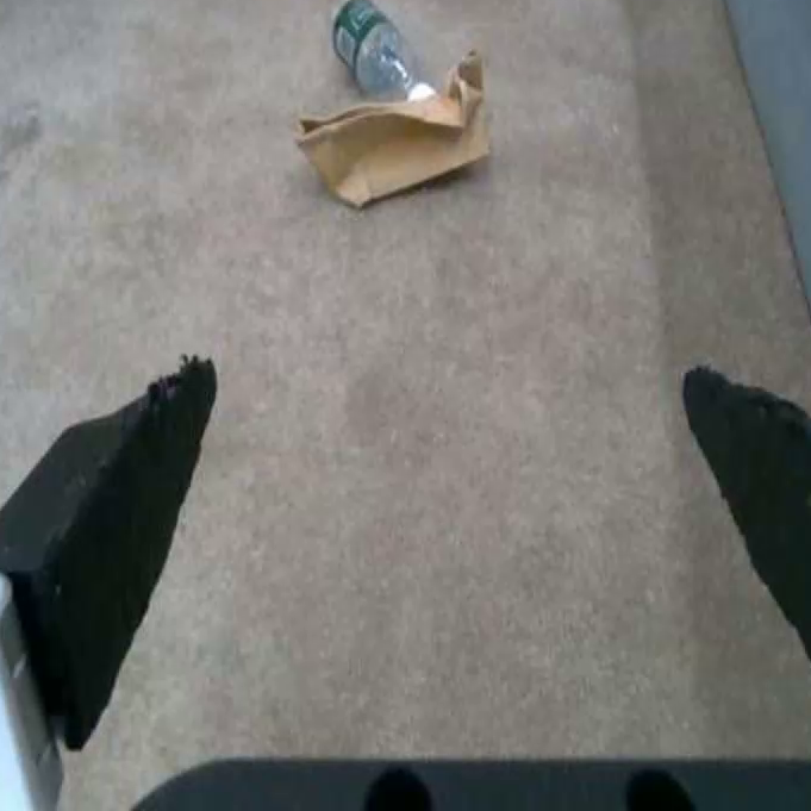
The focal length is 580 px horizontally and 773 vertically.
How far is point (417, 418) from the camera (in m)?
0.423
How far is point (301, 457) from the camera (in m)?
0.410
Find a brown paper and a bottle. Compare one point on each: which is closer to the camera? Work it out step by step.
Brown paper: at (370, 151), depth ≈ 52.8 cm
Bottle: at (370, 47), depth ≈ 59.8 cm
Compare the depths: 52.8 < 59.8
Closer: brown paper
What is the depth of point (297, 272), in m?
0.505
